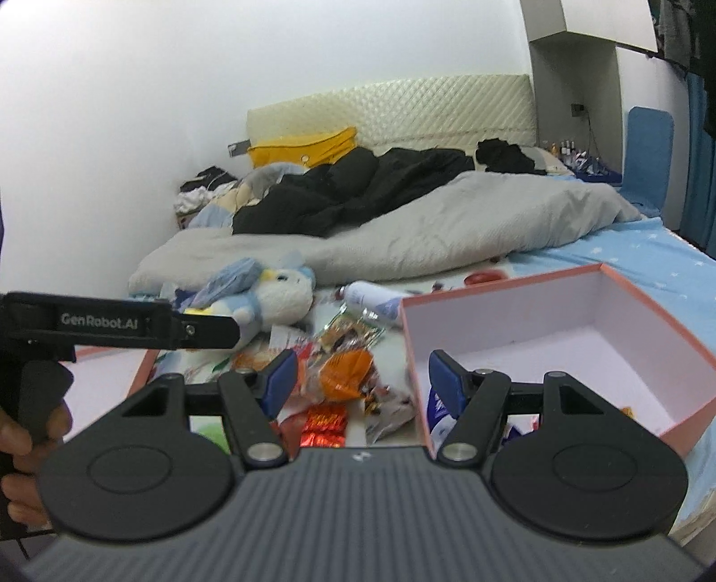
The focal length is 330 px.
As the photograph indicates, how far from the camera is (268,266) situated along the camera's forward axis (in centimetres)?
61.8

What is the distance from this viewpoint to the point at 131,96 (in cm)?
128.6

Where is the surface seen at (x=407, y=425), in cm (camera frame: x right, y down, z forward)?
(5.6, 18.5, 38.7)

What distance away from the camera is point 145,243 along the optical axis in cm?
147.9

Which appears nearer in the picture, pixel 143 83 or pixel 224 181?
pixel 143 83

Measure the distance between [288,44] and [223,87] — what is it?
520 mm

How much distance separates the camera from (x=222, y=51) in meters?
1.689

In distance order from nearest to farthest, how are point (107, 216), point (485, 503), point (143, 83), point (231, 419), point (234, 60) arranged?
point (485, 503) → point (231, 419) → point (107, 216) → point (143, 83) → point (234, 60)

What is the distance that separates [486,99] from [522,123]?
277mm

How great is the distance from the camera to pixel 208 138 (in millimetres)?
1984

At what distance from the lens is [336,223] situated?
820 mm

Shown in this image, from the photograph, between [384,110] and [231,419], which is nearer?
[231,419]

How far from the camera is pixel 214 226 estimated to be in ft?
4.170

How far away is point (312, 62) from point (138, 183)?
4.131ft

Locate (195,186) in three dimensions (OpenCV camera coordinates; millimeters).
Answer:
(-1050, -574, 1836)

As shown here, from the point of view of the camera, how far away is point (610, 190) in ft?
2.380

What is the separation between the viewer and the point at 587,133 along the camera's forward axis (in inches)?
64.55

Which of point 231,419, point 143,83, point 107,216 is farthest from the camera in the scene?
point 143,83

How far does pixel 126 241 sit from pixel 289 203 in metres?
1.068

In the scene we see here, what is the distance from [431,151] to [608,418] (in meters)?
1.191

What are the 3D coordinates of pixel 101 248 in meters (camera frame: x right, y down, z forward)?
(-1.179, -0.135, 1.147)

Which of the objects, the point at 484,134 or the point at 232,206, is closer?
the point at 232,206

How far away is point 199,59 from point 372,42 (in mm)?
1183
